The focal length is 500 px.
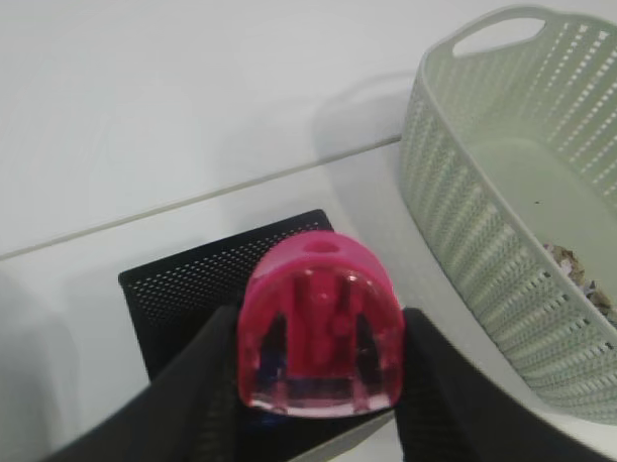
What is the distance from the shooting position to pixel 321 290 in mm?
99

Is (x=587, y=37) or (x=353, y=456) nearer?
(x=353, y=456)

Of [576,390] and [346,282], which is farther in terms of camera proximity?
[576,390]

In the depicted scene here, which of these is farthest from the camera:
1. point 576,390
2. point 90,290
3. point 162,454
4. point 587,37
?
point 587,37

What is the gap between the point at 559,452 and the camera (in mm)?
66

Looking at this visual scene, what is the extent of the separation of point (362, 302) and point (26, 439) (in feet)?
0.66

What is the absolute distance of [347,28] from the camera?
41.7 centimetres

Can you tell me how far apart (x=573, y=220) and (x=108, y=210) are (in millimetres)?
291

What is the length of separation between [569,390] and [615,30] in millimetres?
213

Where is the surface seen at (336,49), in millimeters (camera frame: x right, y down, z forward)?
(23, -148, 401)

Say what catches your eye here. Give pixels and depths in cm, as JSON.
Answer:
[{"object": "pink pencil sharpener", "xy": [319, 326], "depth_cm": 10.3}]

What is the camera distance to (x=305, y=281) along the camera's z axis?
98 mm

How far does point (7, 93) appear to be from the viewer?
331mm

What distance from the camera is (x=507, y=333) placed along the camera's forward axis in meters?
0.25

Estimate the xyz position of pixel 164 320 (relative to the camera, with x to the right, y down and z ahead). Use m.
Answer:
(-0.046, 0.029, 0.162)

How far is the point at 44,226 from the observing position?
11.09 inches

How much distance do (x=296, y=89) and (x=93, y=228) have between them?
17.7 centimetres

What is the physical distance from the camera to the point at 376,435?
0.799 feet
